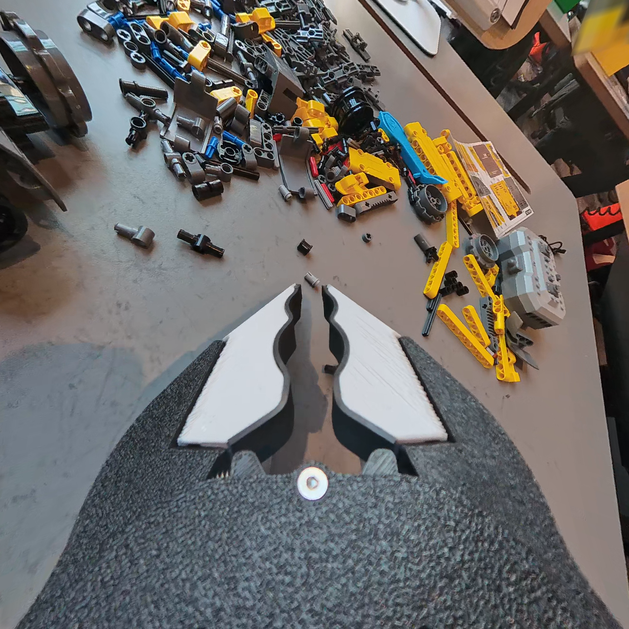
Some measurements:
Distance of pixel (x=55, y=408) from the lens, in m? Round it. 0.10m
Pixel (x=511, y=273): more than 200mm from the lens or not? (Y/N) Y
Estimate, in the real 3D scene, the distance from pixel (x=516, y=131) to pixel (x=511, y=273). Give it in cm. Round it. 39cm
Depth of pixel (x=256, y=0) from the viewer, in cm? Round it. 22cm
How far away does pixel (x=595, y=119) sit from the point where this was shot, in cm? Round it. 128cm
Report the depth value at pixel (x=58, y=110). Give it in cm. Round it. 11cm
